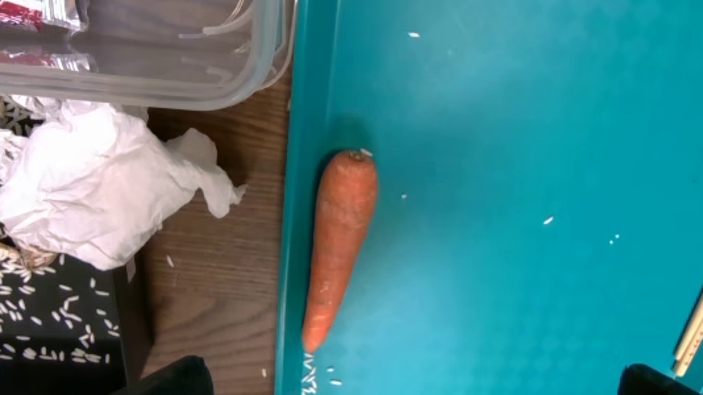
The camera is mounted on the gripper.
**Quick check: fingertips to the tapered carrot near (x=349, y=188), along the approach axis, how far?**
0.12 metres.

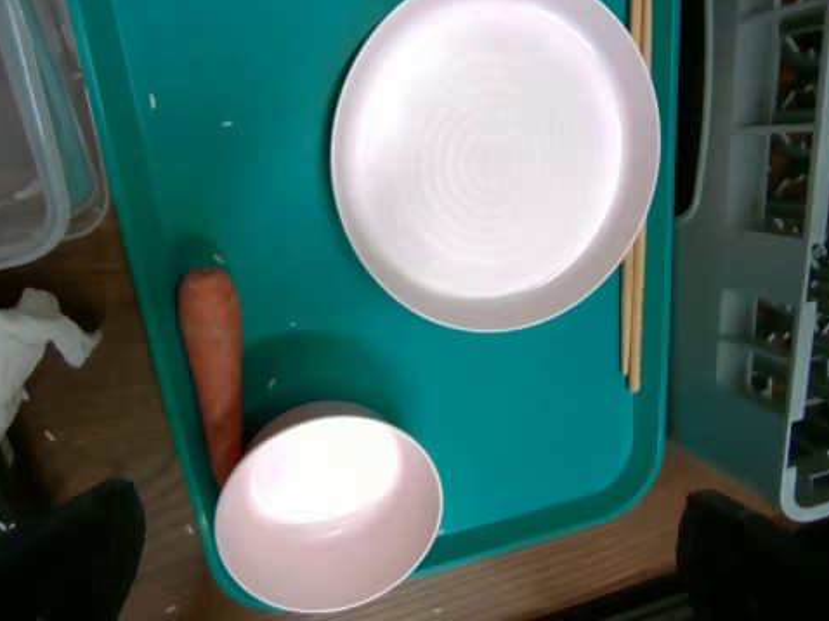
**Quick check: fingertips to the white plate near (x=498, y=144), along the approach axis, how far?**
0.25 metres.

